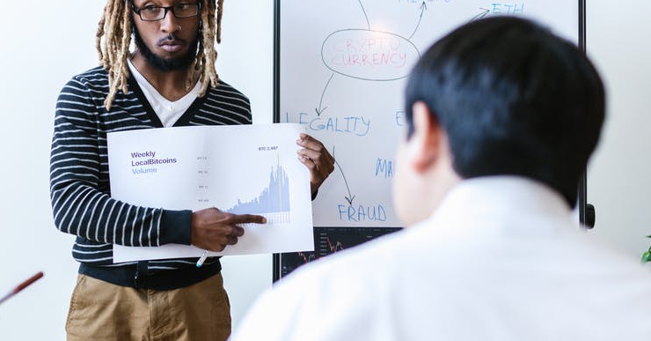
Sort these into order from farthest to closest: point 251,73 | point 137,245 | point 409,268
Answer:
point 251,73 > point 137,245 > point 409,268

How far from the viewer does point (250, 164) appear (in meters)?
1.90

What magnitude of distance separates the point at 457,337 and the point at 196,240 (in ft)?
3.90

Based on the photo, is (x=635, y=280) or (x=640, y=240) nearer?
(x=635, y=280)

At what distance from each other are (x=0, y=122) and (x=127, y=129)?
3.01ft

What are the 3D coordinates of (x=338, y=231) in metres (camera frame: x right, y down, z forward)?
(0.03, 0.15, 2.18)

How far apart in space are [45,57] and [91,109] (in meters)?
0.83

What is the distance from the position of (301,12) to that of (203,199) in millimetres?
599

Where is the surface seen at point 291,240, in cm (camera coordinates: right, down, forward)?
(-7, 15, 191)

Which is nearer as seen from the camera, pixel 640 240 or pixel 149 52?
pixel 149 52

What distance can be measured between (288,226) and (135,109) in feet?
1.39

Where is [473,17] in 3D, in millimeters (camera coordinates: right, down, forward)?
(370, -383, 2220)

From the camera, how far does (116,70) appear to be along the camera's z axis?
1.91m

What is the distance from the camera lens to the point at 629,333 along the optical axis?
0.67 m

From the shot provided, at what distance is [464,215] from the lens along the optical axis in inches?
28.9

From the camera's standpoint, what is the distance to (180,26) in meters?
1.92

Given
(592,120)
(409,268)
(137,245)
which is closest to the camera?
(409,268)

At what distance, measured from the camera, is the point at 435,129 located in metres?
0.81

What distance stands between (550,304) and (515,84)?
20 cm

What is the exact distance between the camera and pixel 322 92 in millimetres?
2186

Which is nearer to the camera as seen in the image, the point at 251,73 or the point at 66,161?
the point at 66,161

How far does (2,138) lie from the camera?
2.60 metres

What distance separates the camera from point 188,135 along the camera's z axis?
1855 mm
